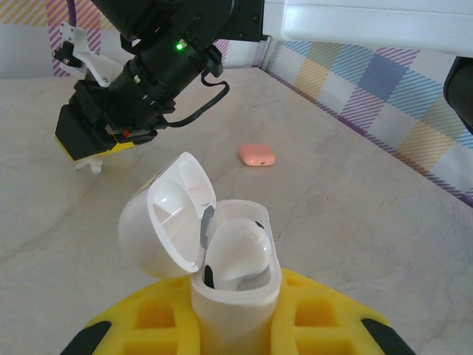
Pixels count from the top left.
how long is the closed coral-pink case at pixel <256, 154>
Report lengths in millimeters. around 62mm
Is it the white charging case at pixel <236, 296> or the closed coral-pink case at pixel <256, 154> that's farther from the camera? The closed coral-pink case is more distant.
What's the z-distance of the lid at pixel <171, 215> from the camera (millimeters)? Approximately 68mm.
